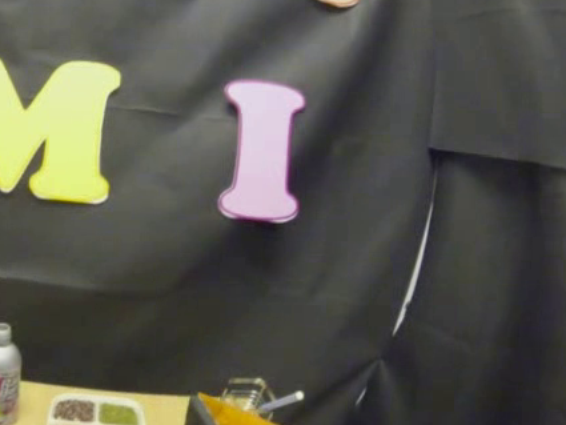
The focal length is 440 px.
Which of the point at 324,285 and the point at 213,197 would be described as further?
the point at 324,285

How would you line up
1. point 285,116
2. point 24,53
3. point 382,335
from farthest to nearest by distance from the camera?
point 382,335 → point 285,116 → point 24,53

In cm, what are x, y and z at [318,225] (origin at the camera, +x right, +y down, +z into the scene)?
(7.7, 2.9, 89.6)

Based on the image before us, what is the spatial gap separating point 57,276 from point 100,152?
276 mm

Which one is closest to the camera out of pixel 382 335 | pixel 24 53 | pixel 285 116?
pixel 24 53

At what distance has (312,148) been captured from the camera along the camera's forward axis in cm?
87.5

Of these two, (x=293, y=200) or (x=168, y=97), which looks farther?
(x=293, y=200)

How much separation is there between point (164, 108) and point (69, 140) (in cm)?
19.1

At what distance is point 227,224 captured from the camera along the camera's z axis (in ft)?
2.686

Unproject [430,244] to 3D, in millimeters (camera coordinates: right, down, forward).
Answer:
(368, 74, 989)

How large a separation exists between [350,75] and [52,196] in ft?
2.255

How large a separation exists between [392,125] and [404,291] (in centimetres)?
41.4

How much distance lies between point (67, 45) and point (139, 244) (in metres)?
0.459

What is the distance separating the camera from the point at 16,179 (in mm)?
660

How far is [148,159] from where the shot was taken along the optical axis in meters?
0.756

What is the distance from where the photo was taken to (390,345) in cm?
101.0

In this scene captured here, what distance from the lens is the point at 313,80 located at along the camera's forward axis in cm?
87.1

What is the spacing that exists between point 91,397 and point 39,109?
0.599 metres

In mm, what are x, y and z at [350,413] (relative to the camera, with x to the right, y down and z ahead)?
(229, 546, 991)

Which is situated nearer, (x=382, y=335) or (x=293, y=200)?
(x=293, y=200)

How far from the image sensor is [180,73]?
0.780m

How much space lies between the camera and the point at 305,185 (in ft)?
2.882

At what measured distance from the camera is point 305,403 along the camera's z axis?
3.073 feet
